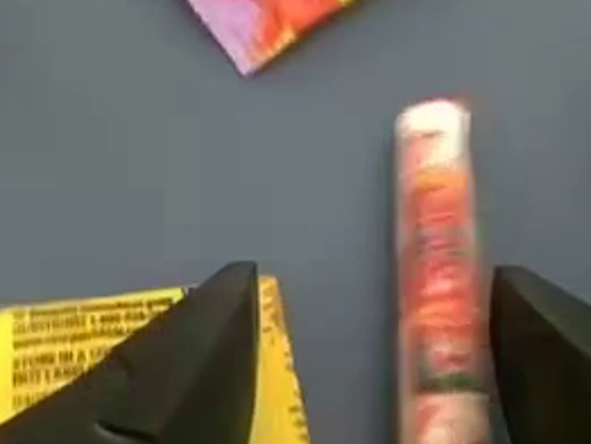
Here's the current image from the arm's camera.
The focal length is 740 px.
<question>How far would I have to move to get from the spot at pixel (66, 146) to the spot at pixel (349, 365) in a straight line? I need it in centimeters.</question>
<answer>5.9 centimeters</answer>
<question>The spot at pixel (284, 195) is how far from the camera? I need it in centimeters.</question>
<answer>12.4 centimeters</answer>
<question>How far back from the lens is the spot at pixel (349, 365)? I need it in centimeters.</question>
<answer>11.2 centimeters</answer>
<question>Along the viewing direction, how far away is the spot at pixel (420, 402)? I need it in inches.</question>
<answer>4.1 inches</answer>
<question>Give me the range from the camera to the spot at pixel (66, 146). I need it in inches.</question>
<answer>4.9 inches</answer>
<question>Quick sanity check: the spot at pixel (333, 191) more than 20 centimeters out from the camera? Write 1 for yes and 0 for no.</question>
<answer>0</answer>
